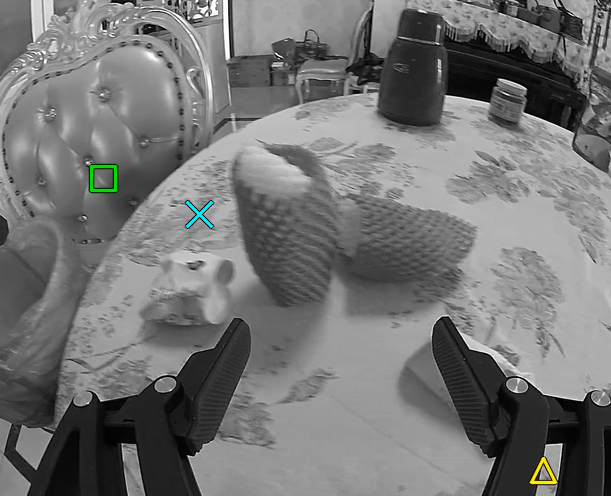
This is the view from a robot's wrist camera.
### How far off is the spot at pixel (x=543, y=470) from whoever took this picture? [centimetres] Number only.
12.6

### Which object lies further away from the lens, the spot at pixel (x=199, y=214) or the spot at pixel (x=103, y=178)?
spot at pixel (x=103, y=178)

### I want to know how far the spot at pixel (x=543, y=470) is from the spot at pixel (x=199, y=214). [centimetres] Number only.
42.0

